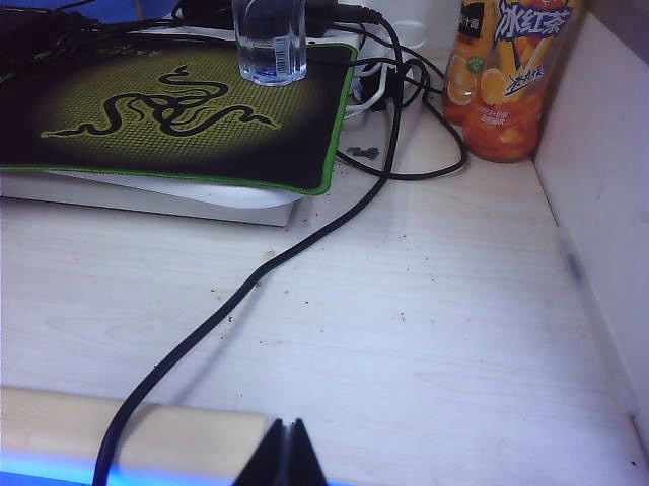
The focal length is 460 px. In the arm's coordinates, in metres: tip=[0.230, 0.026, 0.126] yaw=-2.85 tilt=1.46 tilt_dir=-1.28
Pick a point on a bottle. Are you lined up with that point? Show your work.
Bottle: pixel (503, 118)
Spot straight below the gripper: below the picture
Error right in the picture ≈ 0.151 m
Error up in the picture ≈ 0.329 m
Picture right, in the arm's axes = (cos(yaw), sin(yaw)) = (cos(-2.85), sin(-2.85)) = (-0.958, -0.287)
Picture up, in the arm's axes = (-sin(yaw), cos(yaw)) = (0.287, -0.958)
Move = error right × picture right + error up × picture up = 0.151 × (-0.958, -0.287) + 0.329 × (0.287, -0.958) = (-0.050, -0.359) m
New position = tip + move = (0.230, 0.026) + (-0.050, -0.359) = (0.180, -0.333) m
Distance to move = √((-0.050)² + (-0.359)²) = 0.362 m
Lined up (within 0.02 m)? 0.362 ≥ 0.02, so no
